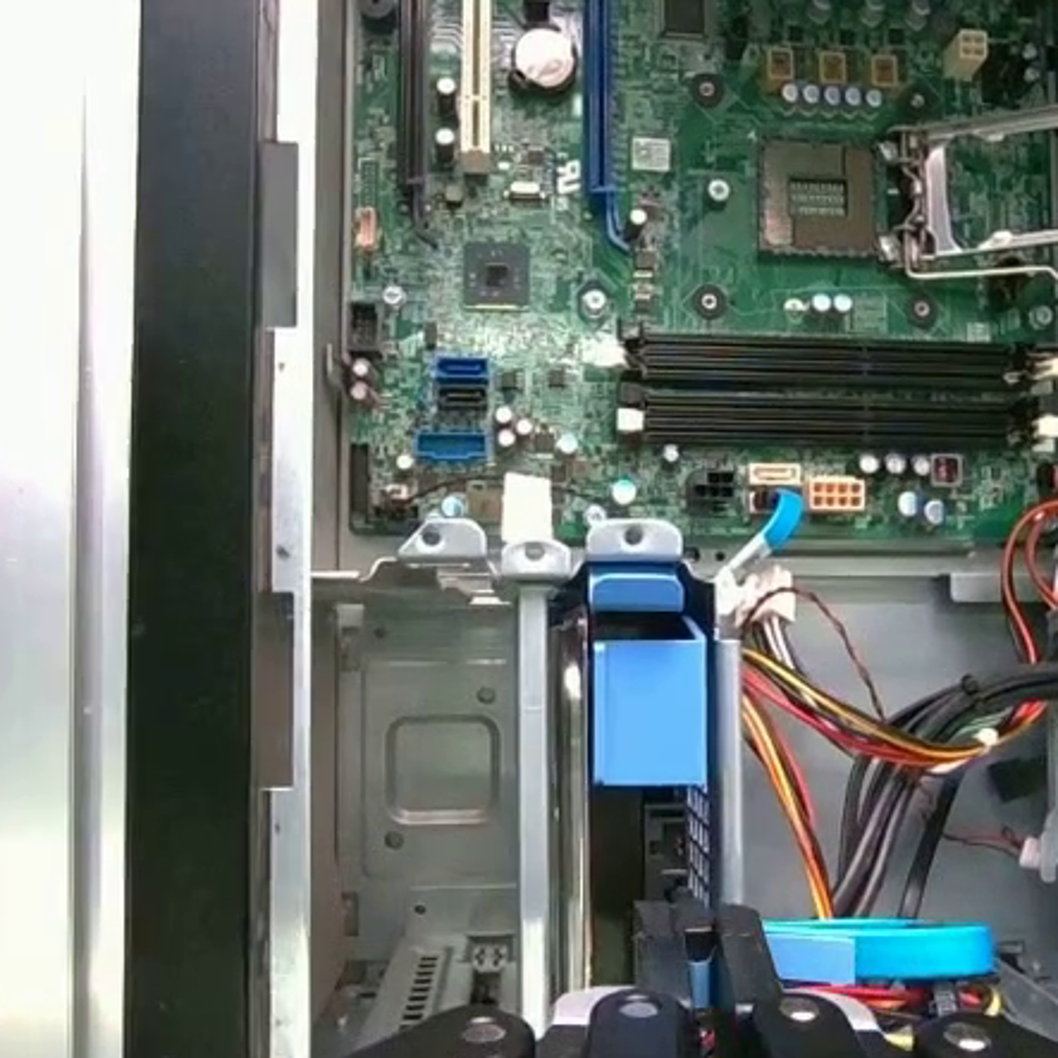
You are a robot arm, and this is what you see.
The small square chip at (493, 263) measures 2.1 cm across.
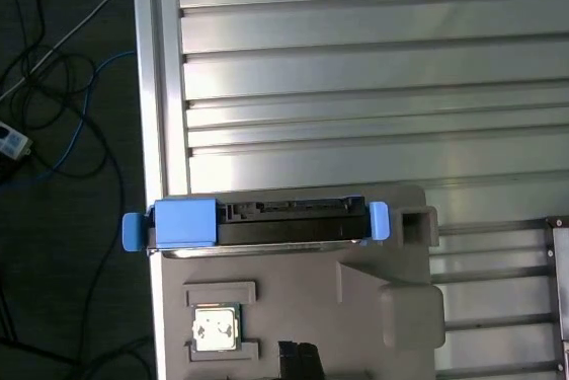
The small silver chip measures 3.5 cm across.
